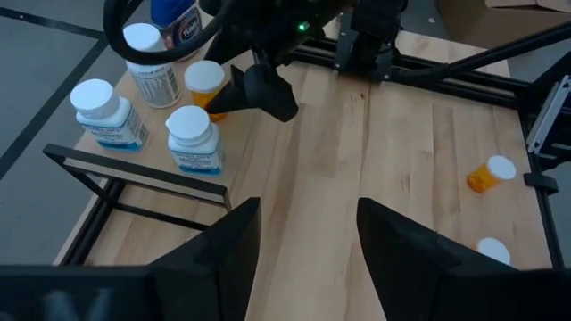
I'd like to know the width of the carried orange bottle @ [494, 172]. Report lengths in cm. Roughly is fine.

4 cm.

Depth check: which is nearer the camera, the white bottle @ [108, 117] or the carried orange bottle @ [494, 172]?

The white bottle.

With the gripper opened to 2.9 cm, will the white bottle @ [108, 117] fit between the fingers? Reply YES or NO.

NO.

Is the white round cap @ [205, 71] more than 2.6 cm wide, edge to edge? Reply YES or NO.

YES.

